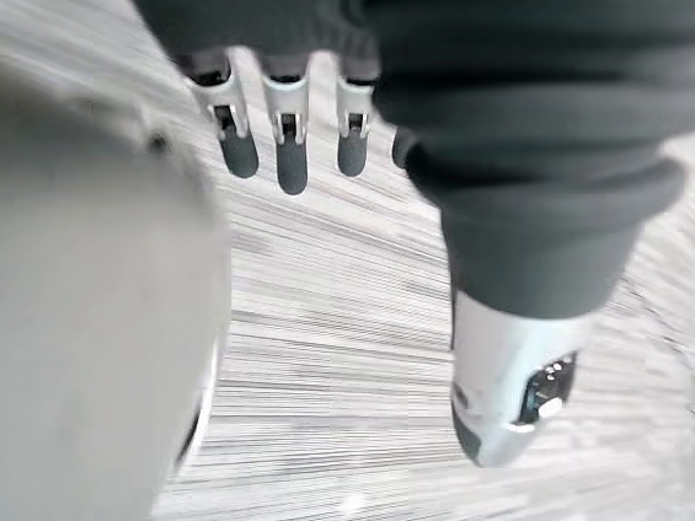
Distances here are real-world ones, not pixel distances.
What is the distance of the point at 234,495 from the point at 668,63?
72.5cm

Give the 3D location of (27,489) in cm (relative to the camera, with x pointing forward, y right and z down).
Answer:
(11.0, -9.8, 7.0)

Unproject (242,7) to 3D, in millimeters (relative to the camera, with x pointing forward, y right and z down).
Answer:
(123, -35, -84)

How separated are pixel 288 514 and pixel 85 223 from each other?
700 mm

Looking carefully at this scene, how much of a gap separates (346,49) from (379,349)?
27.03 inches

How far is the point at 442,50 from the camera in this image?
65mm

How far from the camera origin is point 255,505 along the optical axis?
0.622 m

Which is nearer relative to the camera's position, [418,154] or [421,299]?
[418,154]

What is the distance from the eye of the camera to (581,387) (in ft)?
4.019

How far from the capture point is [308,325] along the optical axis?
2.227ft

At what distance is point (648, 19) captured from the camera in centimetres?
7.2

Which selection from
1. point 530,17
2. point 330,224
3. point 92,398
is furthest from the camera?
point 330,224

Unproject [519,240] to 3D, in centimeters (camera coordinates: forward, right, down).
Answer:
(6.4, 2.9, -0.4)

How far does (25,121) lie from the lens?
0.130 m

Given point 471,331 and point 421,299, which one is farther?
point 421,299

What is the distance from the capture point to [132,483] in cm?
13.4

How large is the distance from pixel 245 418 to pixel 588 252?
2.123 feet

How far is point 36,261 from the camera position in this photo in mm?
119

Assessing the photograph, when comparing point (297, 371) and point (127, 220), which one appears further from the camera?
point (297, 371)

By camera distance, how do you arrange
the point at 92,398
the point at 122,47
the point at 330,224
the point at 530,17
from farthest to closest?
1. the point at 330,224
2. the point at 122,47
3. the point at 92,398
4. the point at 530,17

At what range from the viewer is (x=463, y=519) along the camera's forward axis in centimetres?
90.2

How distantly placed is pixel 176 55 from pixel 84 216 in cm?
7.9
